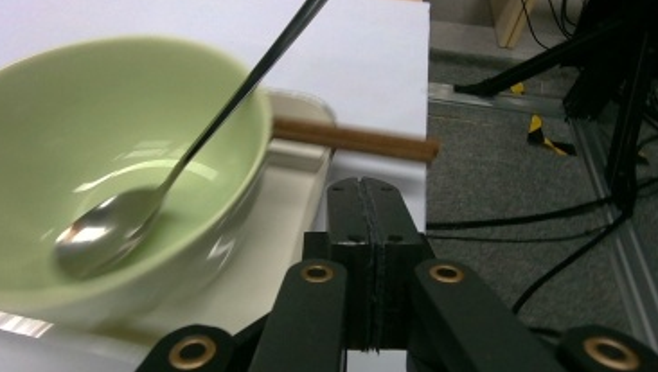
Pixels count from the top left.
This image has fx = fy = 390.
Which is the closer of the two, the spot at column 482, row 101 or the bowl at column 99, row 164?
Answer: the bowl at column 99, row 164
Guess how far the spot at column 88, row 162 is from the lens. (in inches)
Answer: Approximately 7.1 inches.
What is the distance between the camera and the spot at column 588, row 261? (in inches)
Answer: I'd estimate 34.5 inches.
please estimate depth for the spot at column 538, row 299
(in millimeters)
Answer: I'd say 823 millimeters.
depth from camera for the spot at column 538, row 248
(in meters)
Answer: That's 0.896 meters.
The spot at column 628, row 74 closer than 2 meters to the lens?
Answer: Yep
